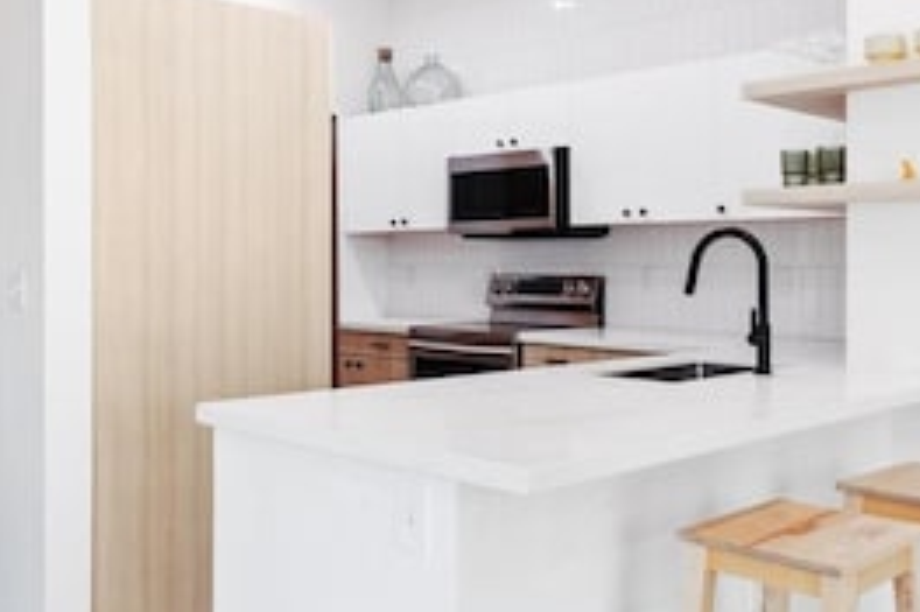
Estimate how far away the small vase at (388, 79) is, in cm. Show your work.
Edges: (377, 48), (389, 110)
Actual size ~ 34.9 cm
Size in the image = sqrt((389 - 377)**2 + (110 - 48)**2) = 63 px
Focal length ~ 1070 px
Distance = focal length * actual size / size in the image = 1070 * 34.9 / 63 = 592.7 cm
